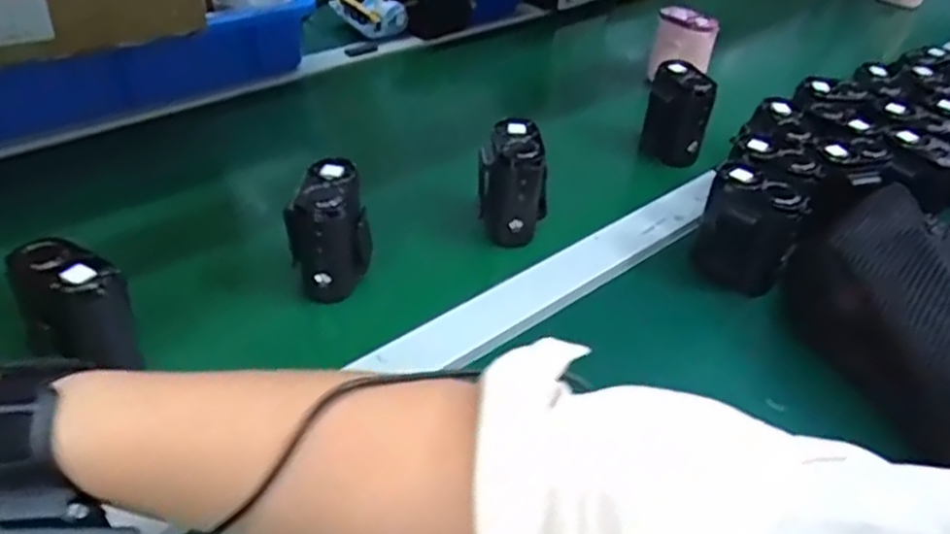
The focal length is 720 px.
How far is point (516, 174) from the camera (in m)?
0.56
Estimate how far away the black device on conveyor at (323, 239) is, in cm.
51.8
